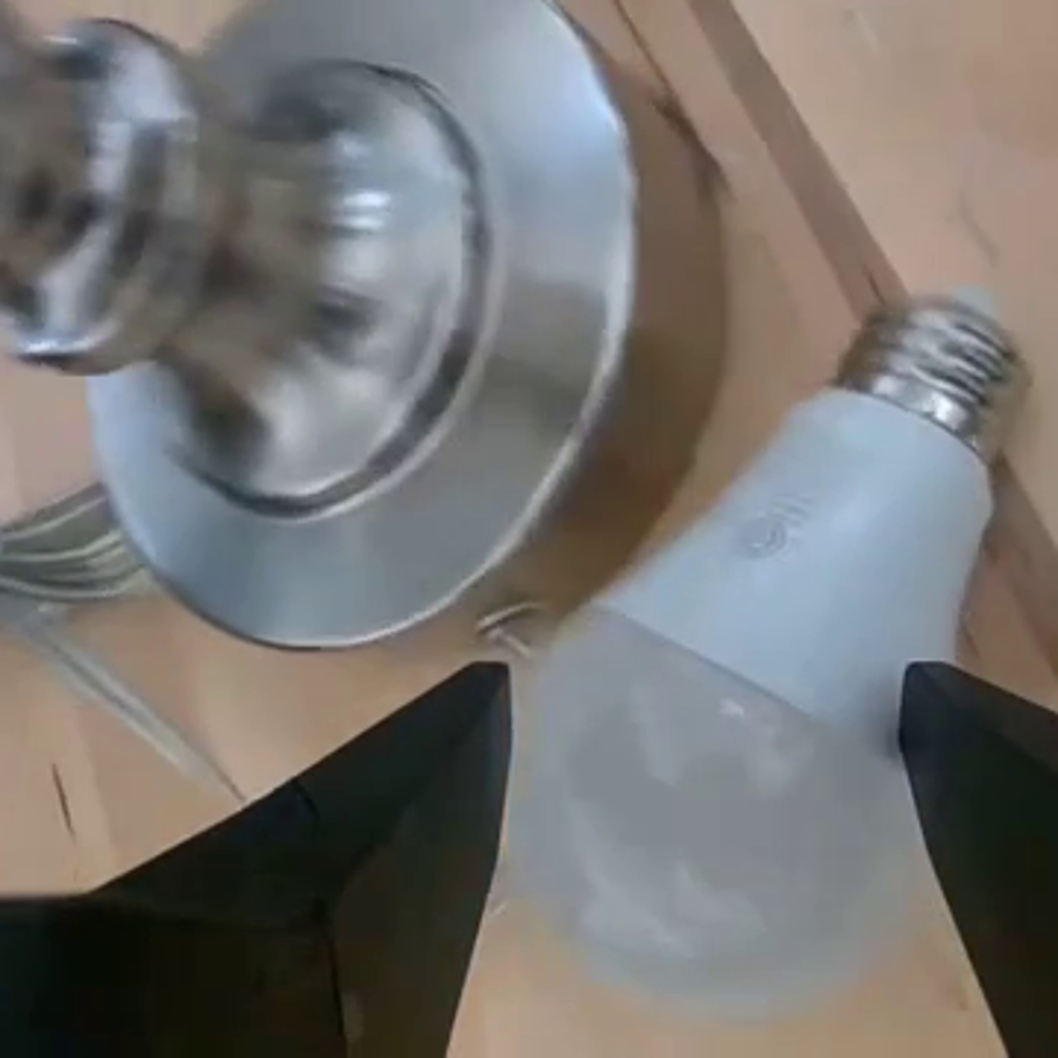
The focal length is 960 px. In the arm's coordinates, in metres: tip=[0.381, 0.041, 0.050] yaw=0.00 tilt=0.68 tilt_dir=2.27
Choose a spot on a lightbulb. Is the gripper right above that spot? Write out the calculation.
Lightbulb: pixel (759, 662)
Going straight down, the gripper lands at: (740, 703)
Gap right in the picture ≈ 0.003 m
Gap up in the picture ≈ 0.004 m
Picture right, in the arm's axes = (cos(yaw), sin(yaw)) = (cos(0.00), sin(0.00)) = (1.000, 0.000)
Picture up, in the arm's axes = (-sin(yaw), cos(yaw)) = (0.000, 1.000)
Move = gap right × picture right + gap up × picture up = 0.003 × (1.000, 0.000) + 0.004 × (0.000, 1.000) = (0.003, 0.004) m
Target = tip + move = (0.381, 0.041) + (0.003, 0.004) = (0.384, 0.045) m
Length of the move = √(0.003² + 0.004²) = 0.005 m
Lined up (within 0.02 m)? 0.005 < 0.02, so yes
